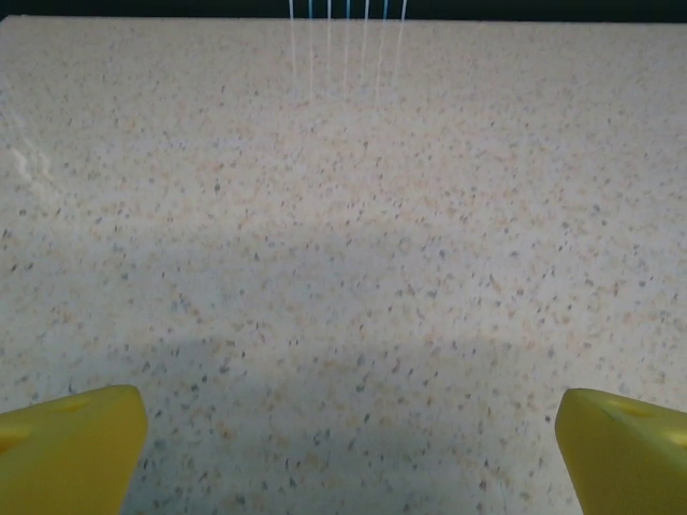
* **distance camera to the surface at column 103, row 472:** 80mm
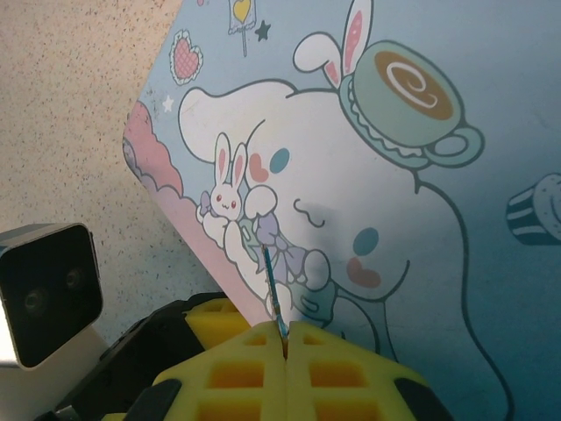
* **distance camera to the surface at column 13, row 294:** 110mm
